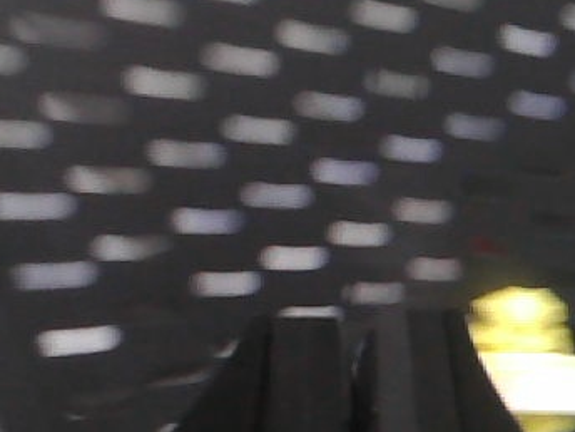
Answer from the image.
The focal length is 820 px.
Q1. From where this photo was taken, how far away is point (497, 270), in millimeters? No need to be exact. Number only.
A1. 201

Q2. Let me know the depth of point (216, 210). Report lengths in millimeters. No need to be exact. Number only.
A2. 182

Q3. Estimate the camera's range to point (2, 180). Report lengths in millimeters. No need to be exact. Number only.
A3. 172

